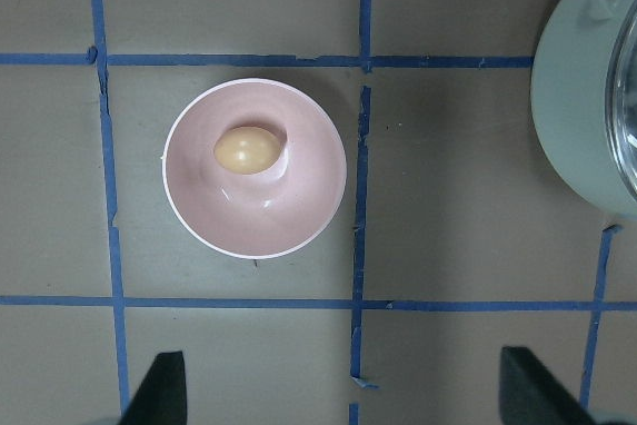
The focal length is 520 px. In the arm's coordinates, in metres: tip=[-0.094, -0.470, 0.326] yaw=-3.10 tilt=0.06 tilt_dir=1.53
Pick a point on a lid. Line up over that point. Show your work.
Lid: pixel (630, 73)
Where the gripper would land: (316, 186)
Gap right in the picture: about 0.212 m
Gap up in the picture: about 0.090 m
Picture right, in the arm's axes = (cos(yaw), sin(yaw)) = (cos(-3.10), sin(-3.10)) = (-0.999, -0.042)
Picture up, in the arm's axes = (-sin(yaw), cos(yaw)) = (0.042, -0.999)
Move = gap right * picture right + gap up * picture up = 0.212 * (-0.999, -0.042) + 0.090 * (0.042, -0.999) = (-0.208, -0.099) m
Target = tip + move = (-0.094, -0.470) + (-0.208, -0.099) = (-0.302, -0.569) m
Length of the move = sqrt((-0.208)^2 + (-0.099)^2) = 0.230 m
Lined up before the move (within 0.02 m)? 0.230 >= 0.02, so no
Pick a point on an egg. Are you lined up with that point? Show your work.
Egg: pixel (247, 149)
Where the gripper would land: (316, 186)
Gap right in the picture: about -0.060 m
Gap up in the picture: about 0.036 m
Picture right, in the arm's axes = (cos(yaw), sin(yaw)) = (cos(-3.10), sin(-3.10)) = (-0.999, -0.042)
Picture up, in the arm's axes = (-sin(yaw), cos(yaw)) = (0.042, -0.999)
Move = gap right * picture right + gap up * picture up = -0.060 * (-0.999, -0.042) + 0.036 * (0.042, -0.999) = (0.061, -0.033) m
Target = tip + move = (-0.094, -0.470) + (0.061, -0.033) = (-0.033, -0.503) m
Length of the move = sqrt(0.061^2 + (-0.033)^2) = 0.069 m
Lined up (within 0.02 m)? 0.069 >= 0.02, so no
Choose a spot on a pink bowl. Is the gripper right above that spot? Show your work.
Pink bowl: pixel (265, 215)
Where the gripper would land: (316, 186)
Gap right in the picture: about -0.047 m
Gap up in the picture: about -0.028 m
Picture right, in the arm's axes = (cos(yaw), sin(yaw)) = (cos(-3.10), sin(-3.10)) = (-0.999, -0.042)
Picture up, in the arm's axes = (-sin(yaw), cos(yaw)) = (0.042, -0.999)
Move = gap right * picture right + gap up * picture up = -0.047 * (-0.999, -0.042) + (-0.028) * (0.042, -0.999) = (0.046, 0.030) m
Target = tip + move = (-0.094, -0.470) + (0.046, 0.030) = (-0.048, -0.440) m
Length of the move = sqrt(0.046^2 + 0.030^2) = 0.055 m
Lined up (within 0.02 m)? 0.055 >= 0.02, so no
